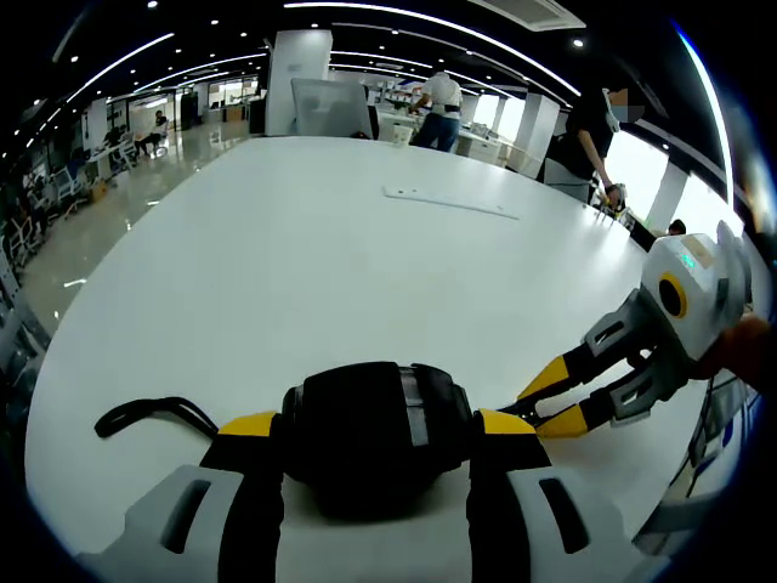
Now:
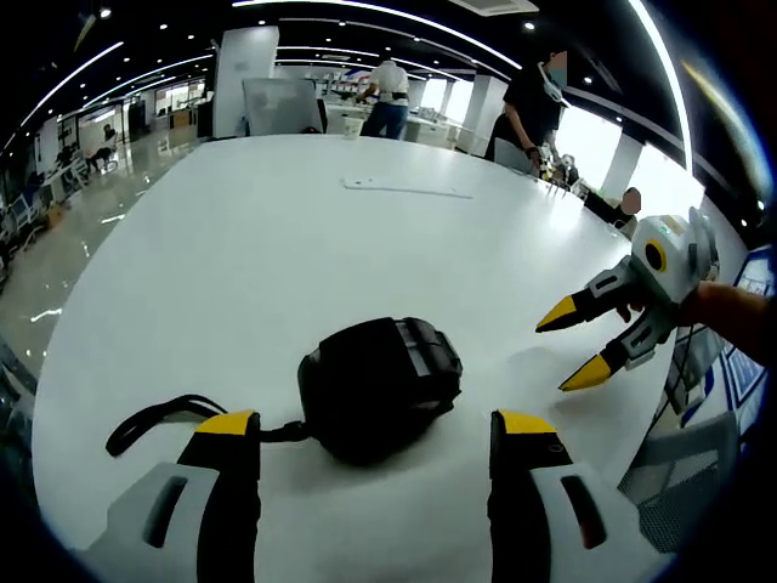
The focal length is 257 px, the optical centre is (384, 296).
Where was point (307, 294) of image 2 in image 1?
[326, 308]
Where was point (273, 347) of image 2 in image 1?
[278, 362]
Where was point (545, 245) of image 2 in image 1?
[586, 276]
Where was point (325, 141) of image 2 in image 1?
[372, 147]
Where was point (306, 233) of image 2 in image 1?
[337, 241]
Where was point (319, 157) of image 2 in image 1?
[364, 163]
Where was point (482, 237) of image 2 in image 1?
[526, 263]
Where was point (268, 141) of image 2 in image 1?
[315, 143]
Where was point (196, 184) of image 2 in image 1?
[234, 178]
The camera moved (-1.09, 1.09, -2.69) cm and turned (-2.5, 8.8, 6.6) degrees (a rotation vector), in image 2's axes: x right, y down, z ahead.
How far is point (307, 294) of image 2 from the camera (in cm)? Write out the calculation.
In image 1: (326, 308)
Lens distortion: small
With the camera's turn undone = (326, 308) rotated by (2.5, -8.8, -6.6) degrees = (284, 306)
Shift in x = 284 - 307 = -23 px
Pixels from centre = 284 - 384 = -100 px
Depth = (focal length · move right - pixels from centre · move ahead) / shift = (257 · (-1.09) - (-100) · (-2.69)) / (-23) = (-280.13 - 269) / (-23) = -549.13 / (-23) = 23.9 cm
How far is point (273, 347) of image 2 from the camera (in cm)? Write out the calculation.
In image 1: (278, 362)
Lens distortion: too large to triangulate
Depth ≈ 19.8 cm
